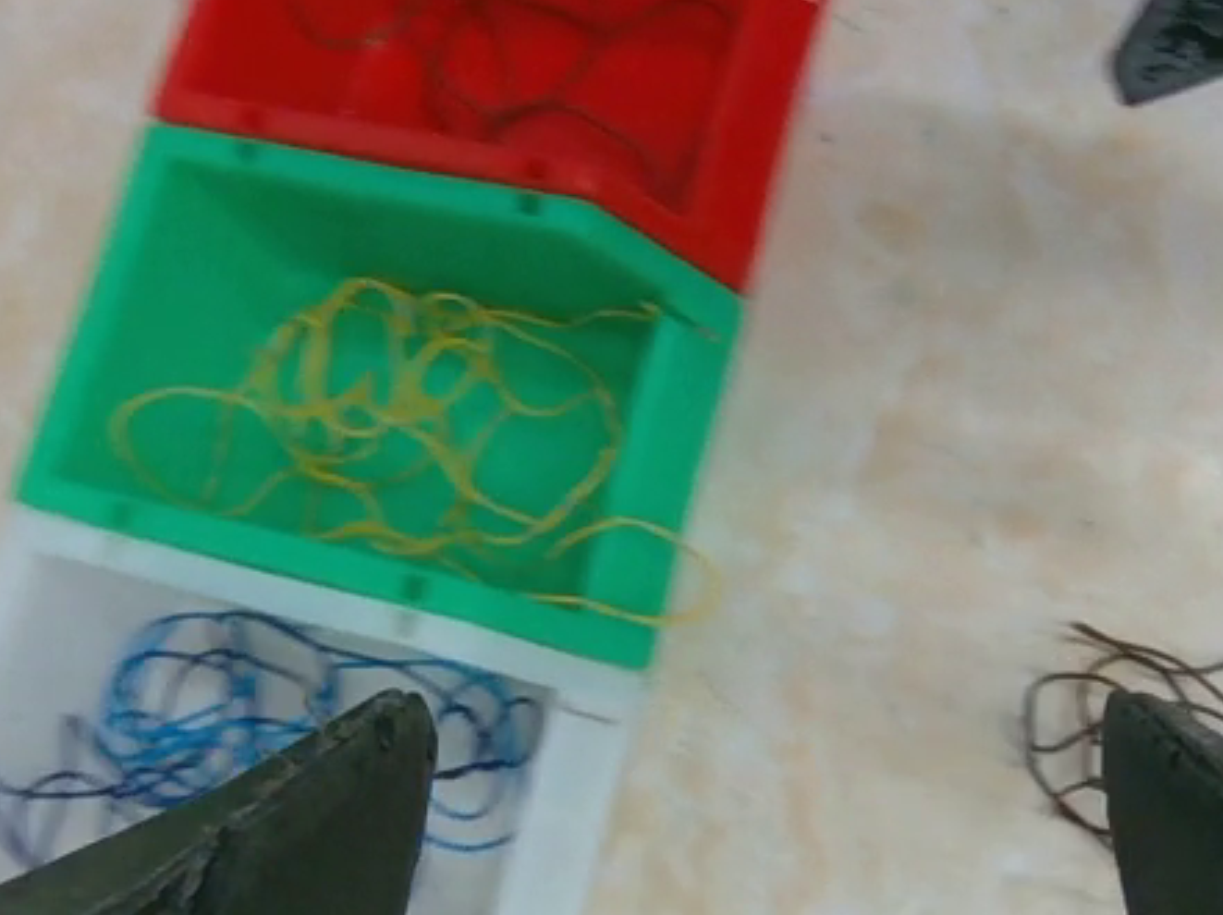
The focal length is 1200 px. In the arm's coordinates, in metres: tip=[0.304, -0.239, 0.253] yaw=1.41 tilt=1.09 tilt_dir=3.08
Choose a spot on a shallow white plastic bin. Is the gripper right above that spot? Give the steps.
Shallow white plastic bin: pixel (84, 583)
Where the gripper would land: (901, 787)
Offset right in the picture ~ -0.227 m
Offset up in the picture ~ 0.054 m
Picture right, in the arm's axes = (cos(yaw), sin(yaw)) = (cos(1.41), sin(1.41)) = (0.160, 0.987)
Picture up, in the arm's axes = (-sin(yaw), cos(yaw)) = (-0.987, 0.160)
Move = offset right * picture right + offset up * picture up = -0.227 * (0.160, 0.987) + 0.054 * (-0.987, 0.160) = (-0.090, -0.215) m
Goal = tip + move = (0.304, -0.239) + (-0.090, -0.215) = (0.214, -0.454) m
Length of the move = sqrt((-0.090)**2 + (-0.215)**2) = 0.233 m
Lined up (within 0.02 m)? 0.233 >= 0.02, so no
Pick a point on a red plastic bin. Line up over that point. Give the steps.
Red plastic bin: pixel (533, 45)
Where the gripper would land: (901, 787)
Offset right in the picture ~ -0.126 m
Offset up in the picture ~ 0.262 m
Picture right, in the arm's axes = (cos(yaw), sin(yaw)) = (cos(1.41), sin(1.41)) = (0.160, 0.987)
Picture up, in the arm's axes = (-sin(yaw), cos(yaw)) = (-0.987, 0.160)
Move = offset right * picture right + offset up * picture up = -0.126 * (0.160, 0.987) + 0.262 * (-0.987, 0.160) = (-0.279, -0.082) m
Goal = tip + move = (0.304, -0.239) + (-0.279, -0.082) = (0.025, -0.321) m
Length of the move = sqrt((-0.279)**2 + (-0.082)**2) = 0.291 m
Already lined up (within 0.02 m)? 0.291 >= 0.02, so no
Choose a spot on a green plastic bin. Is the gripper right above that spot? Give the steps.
Green plastic bin: pixel (256, 223)
Where the gripper would land: (901, 787)
Offset right in the picture ~ -0.195 m
Offset up in the picture ~ 0.174 m
Picture right, in the arm's axes = (cos(yaw), sin(yaw)) = (cos(1.41), sin(1.41)) = (0.160, 0.987)
Picture up, in the arm's axes = (-sin(yaw), cos(yaw)) = (-0.987, 0.160)
Move = offset right * picture right + offset up * picture up = -0.195 * (0.160, 0.987) + 0.174 * (-0.987, 0.160) = (-0.203, -0.165) m
Goal = tip + move = (0.304, -0.239) + (-0.203, -0.165) = (0.101, -0.404) m
Length of the move = sqrt((-0.203)**2 + (-0.165)**2) = 0.262 m
Lined up (within 0.02 m)? 0.262 >= 0.02, so no
